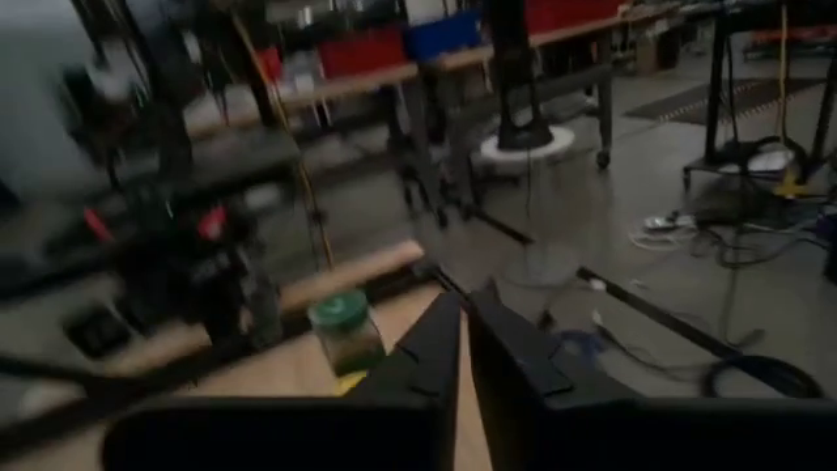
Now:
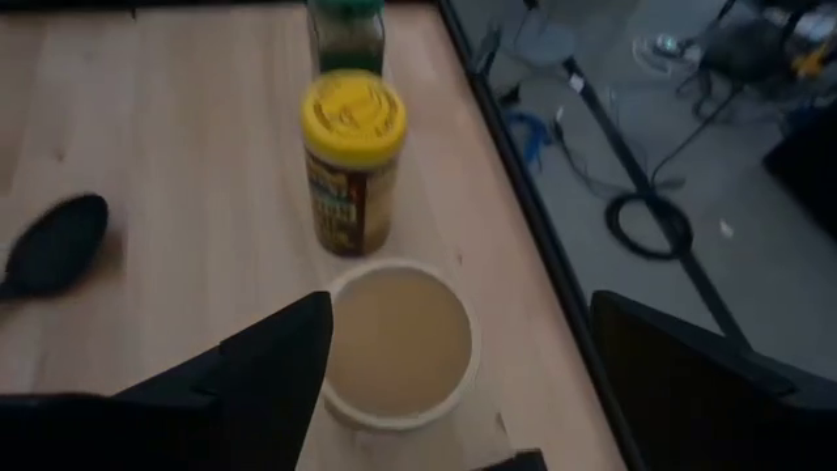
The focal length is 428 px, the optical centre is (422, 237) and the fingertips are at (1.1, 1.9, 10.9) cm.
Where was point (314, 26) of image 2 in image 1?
[325, 348]
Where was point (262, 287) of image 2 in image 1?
out of view
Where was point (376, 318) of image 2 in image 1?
out of view
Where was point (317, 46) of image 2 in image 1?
[330, 360]
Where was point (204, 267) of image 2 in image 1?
out of view
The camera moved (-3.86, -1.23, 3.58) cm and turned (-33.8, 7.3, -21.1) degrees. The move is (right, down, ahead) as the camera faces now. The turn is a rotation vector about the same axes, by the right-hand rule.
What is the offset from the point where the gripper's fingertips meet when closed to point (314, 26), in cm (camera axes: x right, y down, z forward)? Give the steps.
Same point in image 1: (325, 348)
Lens distortion: small
Without the rotation = (325, 348) rotated by (33.8, -7.3, 21.1) degrees = (271, 33)
Parallax in x = 271 − 314 = -43 px
Pixels from centre = 271 − 422 = -151 px
Depth = (focal length × move right − pixels from centre × move ahead) / parallax = (428 × (-3.86) − (-151) × 3.58) / (-43) = (-1652.08 − (-540.58)) / (-43) = -1111.5 / (-43) = 25.8 cm
Right of the camera = (x − centre x) × depth / focal length = (314 − 422) × 25.8 / 428 = -6.5 cm
Down from the camera = (y − centre y) × depth / focal length = (26 − 237) × 25.8 / 428 = -12.7 cm
Offset = (right, down, depth) − fingertips = (-6.5, -12.7, 25.8) − (1.1, 1.9, 10.9) = (-7.6, -14.6, 14.9) cm
Would closing now pinch that exact spot? no
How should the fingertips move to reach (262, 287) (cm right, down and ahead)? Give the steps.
Same point in image 1: out of view, so can't triangulate
Depth ≈ 26.1 cm
Right of the camera = (x − centre x) × depth / focal length = (262 − 422) × 26.1 / 428 = -9.8 cm
Down from the camera = (y − centre y) × depth / focal length = (287 − 237) × 26.1 / 428 = 3.0 cm
Offset = (right, down, depth) − fingertips = (-9.8, 3.0, 26.1) − (1.1, 1.9, 10.9) = (-10.9, 1.1, 15.2) cm
Would closing now pinch that exact spot? no
